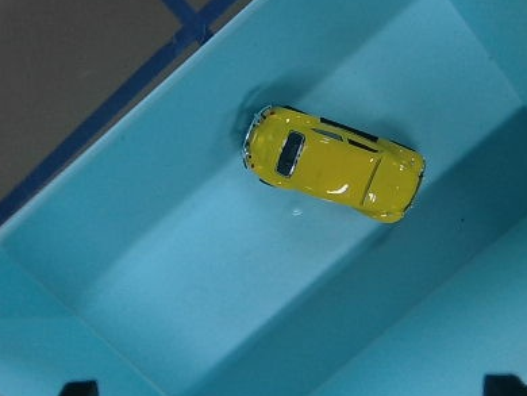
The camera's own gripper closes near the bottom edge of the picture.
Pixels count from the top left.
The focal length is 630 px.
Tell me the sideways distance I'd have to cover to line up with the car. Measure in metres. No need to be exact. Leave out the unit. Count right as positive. 0.03
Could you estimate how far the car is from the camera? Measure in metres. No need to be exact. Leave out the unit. 0.35
